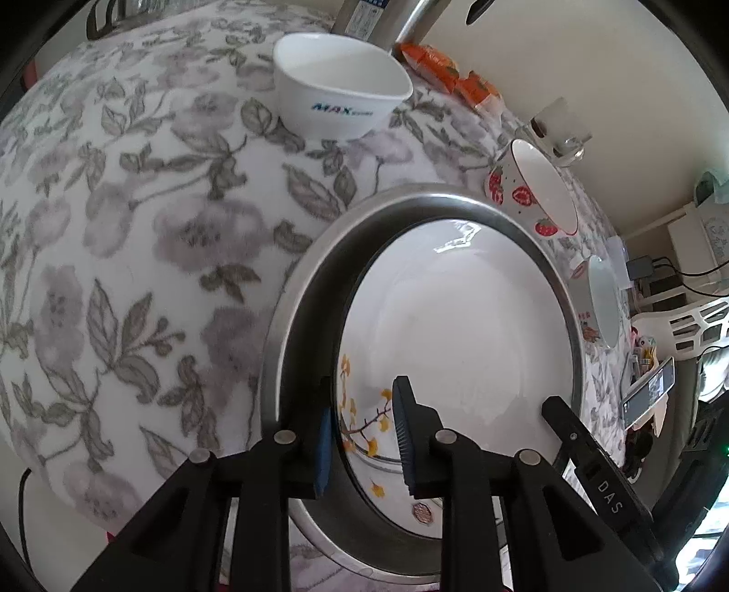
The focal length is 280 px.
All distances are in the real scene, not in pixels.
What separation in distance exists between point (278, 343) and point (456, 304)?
0.108 m

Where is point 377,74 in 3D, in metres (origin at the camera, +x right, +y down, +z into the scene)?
(0.012, -0.213, 0.183)

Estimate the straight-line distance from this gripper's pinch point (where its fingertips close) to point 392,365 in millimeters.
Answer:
21

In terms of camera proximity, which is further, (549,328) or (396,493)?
(549,328)

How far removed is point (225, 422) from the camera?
0.135 m

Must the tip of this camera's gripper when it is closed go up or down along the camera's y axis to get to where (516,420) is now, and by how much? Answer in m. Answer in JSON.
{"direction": "down", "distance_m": 0.040}

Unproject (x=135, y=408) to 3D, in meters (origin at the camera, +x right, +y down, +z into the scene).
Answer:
(-0.132, 0.055, 0.115)

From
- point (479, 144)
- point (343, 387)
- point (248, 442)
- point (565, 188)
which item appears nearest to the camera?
point (343, 387)

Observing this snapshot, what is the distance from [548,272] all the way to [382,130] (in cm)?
19.3

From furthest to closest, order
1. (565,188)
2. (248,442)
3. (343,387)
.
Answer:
(565,188) > (248,442) > (343,387)

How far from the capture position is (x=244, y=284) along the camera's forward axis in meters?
0.155

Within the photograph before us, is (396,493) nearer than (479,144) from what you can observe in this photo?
Yes

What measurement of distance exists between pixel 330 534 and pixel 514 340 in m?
0.164

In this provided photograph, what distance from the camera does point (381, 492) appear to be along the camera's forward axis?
0.110 m

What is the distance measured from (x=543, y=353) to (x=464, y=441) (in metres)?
0.148

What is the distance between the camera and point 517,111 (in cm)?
38.2

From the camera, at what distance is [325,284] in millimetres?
112

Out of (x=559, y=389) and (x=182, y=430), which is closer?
(x=182, y=430)

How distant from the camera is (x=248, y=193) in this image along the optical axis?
0.545 feet

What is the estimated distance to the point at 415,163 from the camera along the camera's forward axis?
22.8 cm

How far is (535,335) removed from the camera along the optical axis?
17.7 cm

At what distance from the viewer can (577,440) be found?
0.127 m

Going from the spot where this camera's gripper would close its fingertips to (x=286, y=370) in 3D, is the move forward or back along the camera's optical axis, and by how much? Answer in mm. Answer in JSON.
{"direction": "back", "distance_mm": 33}

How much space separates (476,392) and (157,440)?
196 millimetres

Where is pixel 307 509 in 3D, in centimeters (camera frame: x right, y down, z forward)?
(-2.2, 7.6, 8.8)

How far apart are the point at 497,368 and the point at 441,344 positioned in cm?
5.0

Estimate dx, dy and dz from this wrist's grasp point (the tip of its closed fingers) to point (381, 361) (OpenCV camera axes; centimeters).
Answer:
(0.9, -1.1, 0.9)
